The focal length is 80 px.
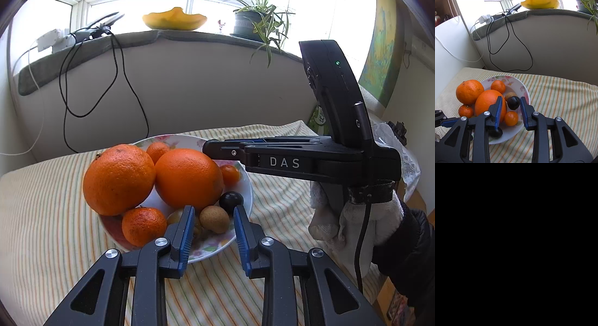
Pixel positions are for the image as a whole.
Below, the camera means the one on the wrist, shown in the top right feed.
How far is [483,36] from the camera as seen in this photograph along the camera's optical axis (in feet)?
1.296

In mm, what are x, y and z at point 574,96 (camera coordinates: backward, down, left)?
(-141, 36, -138)

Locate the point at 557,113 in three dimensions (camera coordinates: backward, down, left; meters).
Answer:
(-0.134, 0.067, -0.087)

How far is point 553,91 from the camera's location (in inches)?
6.80

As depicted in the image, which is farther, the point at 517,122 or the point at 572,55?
the point at 572,55

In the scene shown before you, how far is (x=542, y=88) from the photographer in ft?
0.618

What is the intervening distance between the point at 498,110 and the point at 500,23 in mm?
389

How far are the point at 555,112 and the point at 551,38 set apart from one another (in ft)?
0.951

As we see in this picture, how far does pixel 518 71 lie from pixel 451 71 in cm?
47.0

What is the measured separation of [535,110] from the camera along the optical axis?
15.5 centimetres

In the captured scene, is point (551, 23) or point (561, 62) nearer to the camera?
point (551, 23)

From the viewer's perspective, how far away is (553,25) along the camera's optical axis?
22.2 cm

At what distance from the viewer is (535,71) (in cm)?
45.5

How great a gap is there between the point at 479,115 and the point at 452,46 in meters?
0.548

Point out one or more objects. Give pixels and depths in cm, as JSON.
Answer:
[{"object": "small orange kumquat-like fruit", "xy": [511, 118], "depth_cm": 11.5}]

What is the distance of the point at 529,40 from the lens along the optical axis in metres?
0.325

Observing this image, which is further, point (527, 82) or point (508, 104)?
point (527, 82)

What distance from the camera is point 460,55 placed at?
16.48 inches
